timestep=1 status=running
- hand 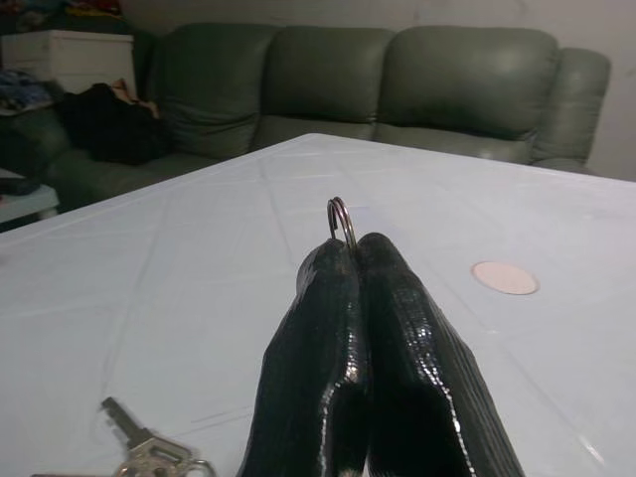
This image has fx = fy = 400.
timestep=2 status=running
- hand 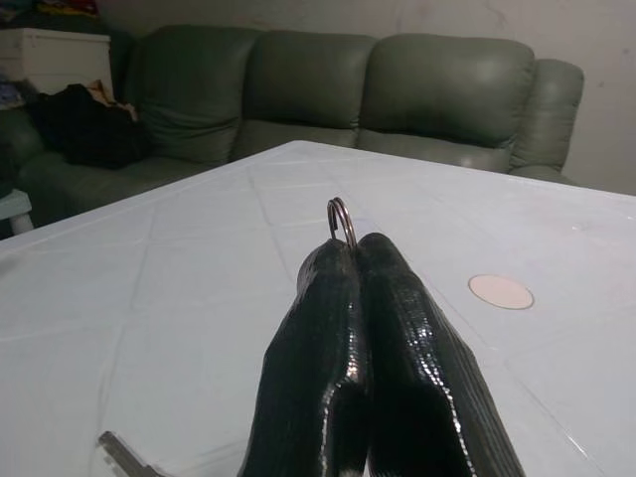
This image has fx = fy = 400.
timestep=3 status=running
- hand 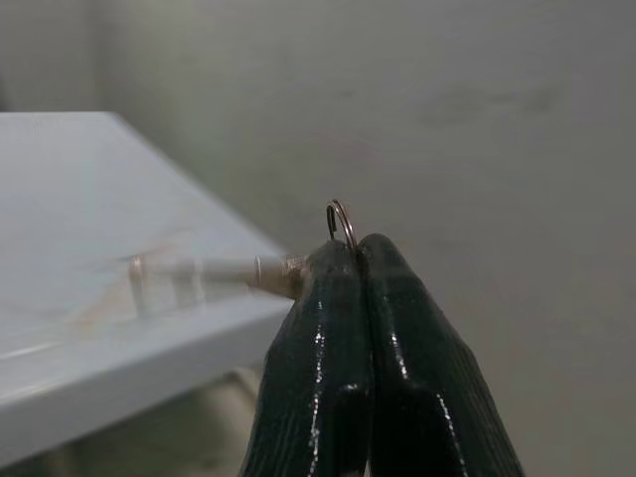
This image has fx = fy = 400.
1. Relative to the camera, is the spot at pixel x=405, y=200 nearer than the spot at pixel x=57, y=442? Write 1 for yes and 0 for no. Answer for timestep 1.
0
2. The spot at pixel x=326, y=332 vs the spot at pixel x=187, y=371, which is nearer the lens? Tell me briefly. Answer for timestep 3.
Looks like the spot at pixel x=326, y=332.
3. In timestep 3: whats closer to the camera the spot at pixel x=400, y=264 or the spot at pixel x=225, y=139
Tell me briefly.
Looks like the spot at pixel x=400, y=264.
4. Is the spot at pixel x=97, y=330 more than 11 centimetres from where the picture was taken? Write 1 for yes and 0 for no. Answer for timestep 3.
1
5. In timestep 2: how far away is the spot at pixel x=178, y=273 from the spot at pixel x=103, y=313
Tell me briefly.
Around 6.3 centimetres, point to point.
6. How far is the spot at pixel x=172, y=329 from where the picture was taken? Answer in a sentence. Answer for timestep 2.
The camera is 25.2 centimetres from the spot at pixel x=172, y=329.
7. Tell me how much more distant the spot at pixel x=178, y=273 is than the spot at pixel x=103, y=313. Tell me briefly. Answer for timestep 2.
Around 5.1 centimetres, I think.
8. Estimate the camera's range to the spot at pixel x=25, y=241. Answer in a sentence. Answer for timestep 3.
I'd estimate 33.5 centimetres.
